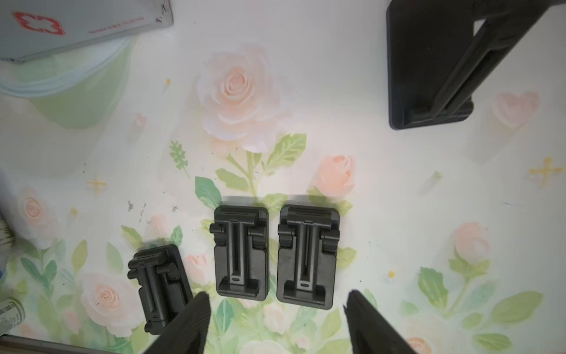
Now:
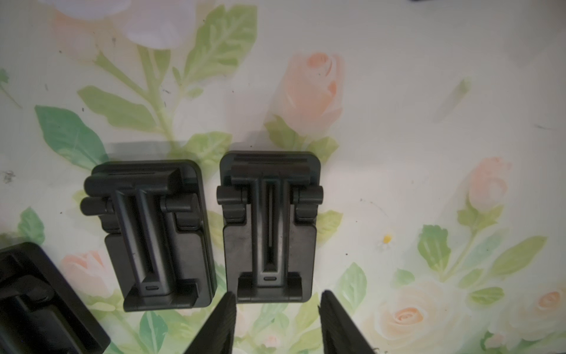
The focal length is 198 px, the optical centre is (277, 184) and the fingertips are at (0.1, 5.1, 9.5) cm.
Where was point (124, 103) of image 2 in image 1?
[235, 176]
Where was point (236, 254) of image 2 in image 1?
[284, 267]
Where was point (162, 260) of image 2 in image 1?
[243, 264]
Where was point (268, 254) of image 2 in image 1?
[304, 270]
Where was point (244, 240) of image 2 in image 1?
[290, 258]
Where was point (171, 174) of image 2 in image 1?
[255, 215]
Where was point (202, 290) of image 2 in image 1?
[261, 288]
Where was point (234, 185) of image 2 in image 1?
[288, 225]
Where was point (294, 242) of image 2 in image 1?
[321, 264]
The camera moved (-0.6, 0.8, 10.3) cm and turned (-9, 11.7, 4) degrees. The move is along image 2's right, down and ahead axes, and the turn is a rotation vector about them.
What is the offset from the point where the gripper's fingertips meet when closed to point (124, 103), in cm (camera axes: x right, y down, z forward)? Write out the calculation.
Match in image 1: (235, 176)
Lens distortion: small
Without the rotation = (235, 176) rotated by (9, -11.7, -4) degrees = (187, 147)
Disparity in x = 187 - 124 = 63 px
Pixels from centre = 187 - 277 = -90 px
Depth = (focal length * move right - pixels from centre * move ahead) / disparity = (198 * (-0.6) - (-90) * 10.3) / 63 = (-118.8 - (-927)) / 63 = 808.2 / 63 = 12.8 cm
Right of the camera ~ -9.9 cm
Down from the camera ~ -4.9 cm
Offset = (right, down, depth) - fingertips = (-9.9, -4.9, 12.8) - (0.1, 5.1, 9.5) = (-10.0, -10.0, 3.3) cm
Between the fingers? no
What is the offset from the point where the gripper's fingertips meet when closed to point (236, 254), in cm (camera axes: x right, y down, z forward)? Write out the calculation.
Match in image 1: (284, 267)
Lens distortion: small, but non-square pixels can throw off triangulation
Estimated depth ~ 15.1 cm
Right of the camera ~ -3.2 cm
Down from the camera ~ 4.9 cm
Offset = (right, down, depth) - fingertips = (-3.2, 4.9, 15.1) - (0.1, 5.1, 9.5) = (-3.3, -0.2, 5.6) cm
Between the fingers? no
